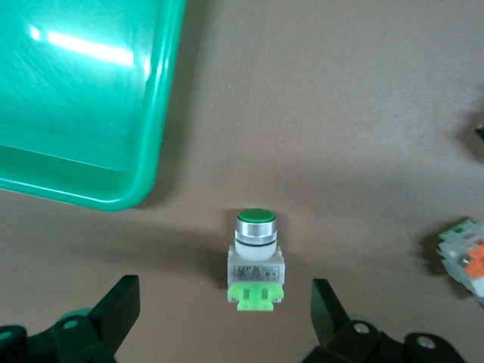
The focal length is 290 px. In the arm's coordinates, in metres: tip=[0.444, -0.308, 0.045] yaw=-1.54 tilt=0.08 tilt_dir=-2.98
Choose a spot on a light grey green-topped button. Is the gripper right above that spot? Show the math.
Light grey green-topped button: pixel (255, 257)
Going straight down, the gripper lands at: (227, 278)
Error right in the image ≈ 0.017 m
Error up in the image ≈ 0.013 m
Image right, in the arm's axes = (cos(yaw), sin(yaw)) = (cos(-1.54), sin(-1.54)) = (0.031, -1.000)
Image up, in the arm's axes = (-sin(yaw), cos(yaw)) = (1.000, 0.031)
Move = error right × image right + error up × image up = 0.017 × (0.031, -1.000) + 0.013 × (1.000, 0.031) = (0.014, -0.017) m
Target = tip + move = (0.444, -0.308) + (0.014, -0.017) = (0.458, -0.325) m
Distance to move = √(0.014² + (-0.017)²) = 0.022 m
Lined up (within 0.02 m)? 0.022 ≥ 0.02, so no
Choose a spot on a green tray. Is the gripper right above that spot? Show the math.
Green tray: pixel (160, 113)
Going straight down, the gripper lands at: (227, 278)
Error right in the image ≈ -0.035 m
Error up in the image ≈ 0.102 m
Image right, in the arm's axes = (cos(yaw), sin(yaw)) = (cos(-1.54), sin(-1.54)) = (0.031, -1.000)
Image up, in the arm's axes = (-sin(yaw), cos(yaw)) = (1.000, 0.031)
Move = error right × image right + error up × image up = -0.035 × (0.031, -1.000) + 0.102 × (1.000, 0.031) = (0.101, 0.038) m
Target = tip + move = (0.444, -0.308) + (0.101, 0.038) = (0.545, -0.270) m
Distance to move = √(0.101² + 0.038²) = 0.108 m
Lined up (within 0.02 m)? 0.108 ≥ 0.02, so no
